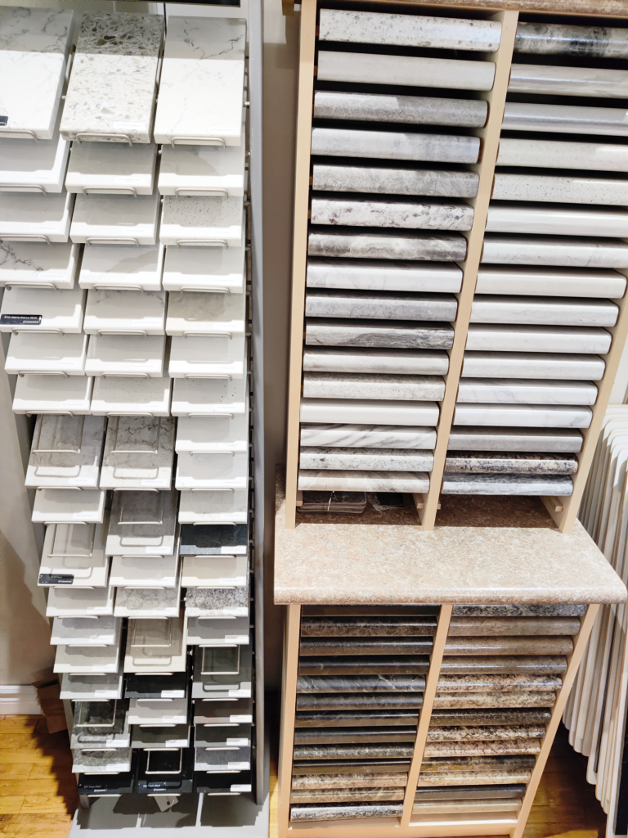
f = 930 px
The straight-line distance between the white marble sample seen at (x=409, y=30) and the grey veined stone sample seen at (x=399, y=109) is 81 millimetres.
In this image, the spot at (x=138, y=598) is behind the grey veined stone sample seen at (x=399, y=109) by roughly 247 millimetres.
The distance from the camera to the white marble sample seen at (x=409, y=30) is 1002 millimetres.
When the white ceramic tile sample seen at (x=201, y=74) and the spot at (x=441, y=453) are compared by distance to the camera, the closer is the white ceramic tile sample seen at (x=201, y=74).
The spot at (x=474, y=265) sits 1108 millimetres from the camera.
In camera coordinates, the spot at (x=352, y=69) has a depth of 1012 millimetres.
